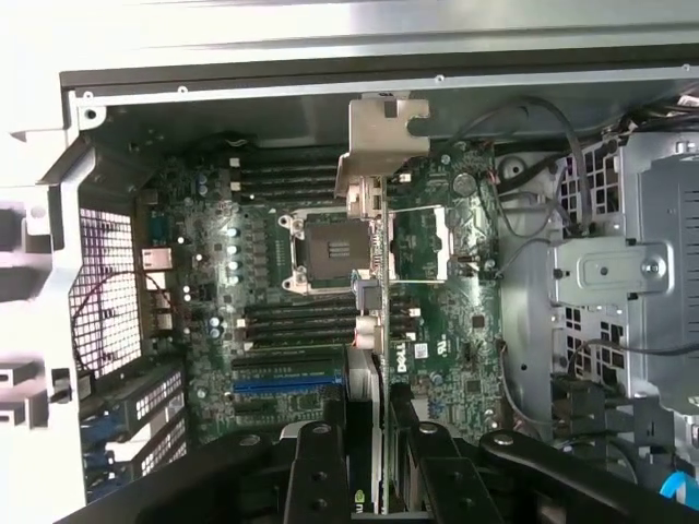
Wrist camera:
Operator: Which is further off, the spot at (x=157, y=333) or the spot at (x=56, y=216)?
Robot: The spot at (x=157, y=333).
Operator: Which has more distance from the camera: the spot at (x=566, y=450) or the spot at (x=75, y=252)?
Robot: The spot at (x=566, y=450).
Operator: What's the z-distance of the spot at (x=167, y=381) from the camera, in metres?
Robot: 0.340 m.
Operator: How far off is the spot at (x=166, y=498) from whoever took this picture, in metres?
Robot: 0.078 m.
